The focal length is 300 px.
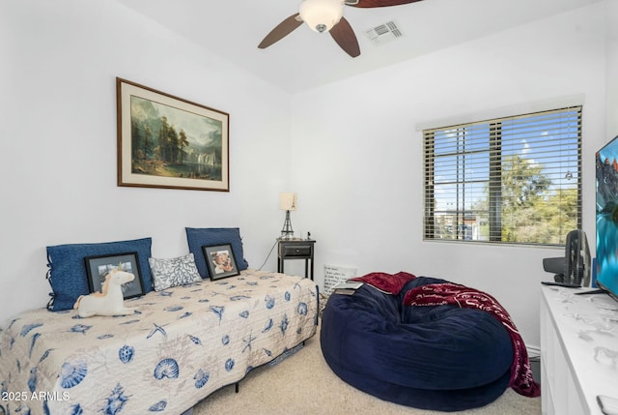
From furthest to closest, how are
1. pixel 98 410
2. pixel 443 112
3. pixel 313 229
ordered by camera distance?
pixel 313 229
pixel 443 112
pixel 98 410

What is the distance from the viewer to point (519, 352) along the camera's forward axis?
1911 mm

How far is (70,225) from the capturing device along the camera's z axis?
2.17 metres

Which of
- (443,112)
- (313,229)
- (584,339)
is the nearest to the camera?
(584,339)

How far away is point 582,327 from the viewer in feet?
3.66

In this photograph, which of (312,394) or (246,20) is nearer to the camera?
(312,394)

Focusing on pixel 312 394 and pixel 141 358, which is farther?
pixel 312 394

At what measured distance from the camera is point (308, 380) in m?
2.10

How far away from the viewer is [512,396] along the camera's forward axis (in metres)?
1.95

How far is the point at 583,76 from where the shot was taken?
2420 millimetres

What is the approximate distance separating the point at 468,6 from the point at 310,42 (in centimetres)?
138

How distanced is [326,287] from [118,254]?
2428mm

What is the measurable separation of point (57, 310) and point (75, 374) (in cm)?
89

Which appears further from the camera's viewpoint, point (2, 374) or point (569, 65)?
point (569, 65)

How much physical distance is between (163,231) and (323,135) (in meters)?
2.28

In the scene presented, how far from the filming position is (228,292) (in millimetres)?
2328

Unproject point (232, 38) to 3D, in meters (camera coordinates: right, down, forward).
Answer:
(-0.75, -1.65, 2.92)

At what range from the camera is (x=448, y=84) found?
3.06 meters

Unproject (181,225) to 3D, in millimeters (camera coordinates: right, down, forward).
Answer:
(-1238, 178, 2895)

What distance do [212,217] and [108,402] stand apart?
201cm

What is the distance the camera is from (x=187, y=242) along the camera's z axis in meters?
2.92

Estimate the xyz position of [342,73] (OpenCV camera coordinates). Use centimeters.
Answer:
(40, -162, 362)

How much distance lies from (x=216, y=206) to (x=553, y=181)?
3.18 meters
